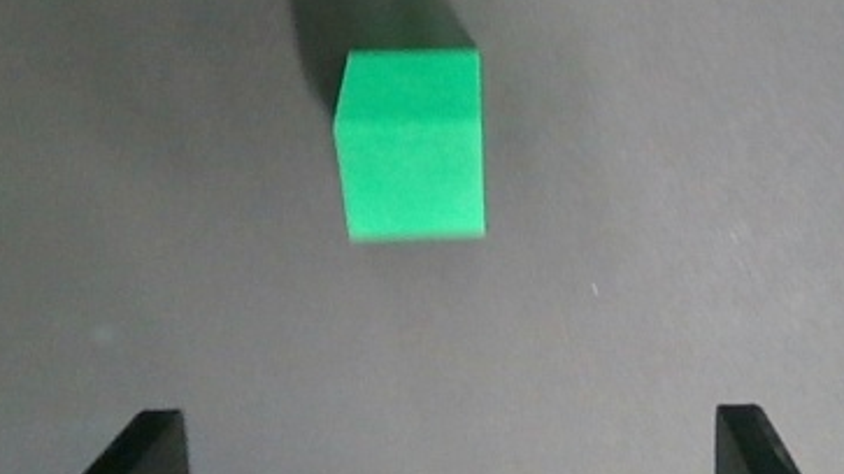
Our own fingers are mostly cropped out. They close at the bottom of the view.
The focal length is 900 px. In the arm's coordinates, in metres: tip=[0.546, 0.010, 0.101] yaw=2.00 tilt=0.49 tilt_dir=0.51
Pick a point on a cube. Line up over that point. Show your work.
Cube: pixel (415, 147)
Going straight down, the gripper lands at: (455, 219)
Offset right in the image ≈ -0.008 m
Offset up in the image ≈ 0.023 m
Image right, in the arm's axes = (cos(yaw), sin(yaw)) = (cos(2.00), sin(2.00)) = (-0.416, 0.909)
Image up, in the arm's axes = (-sin(yaw), cos(yaw)) = (-0.909, -0.416)
Move = offset right · image right + offset up · image up = -0.008 · (-0.416, 0.909) + 0.023 · (-0.909, -0.416) = (-0.018, -0.017) m
Goal = tip + move = (0.546, 0.010) + (-0.018, -0.017) = (0.528, -0.007) m
Length of the move = √((-0.018)² + (-0.017)²) = 0.025 m
Lined up before the move (within 0.02 m)? 0.025 ≥ 0.02, so no
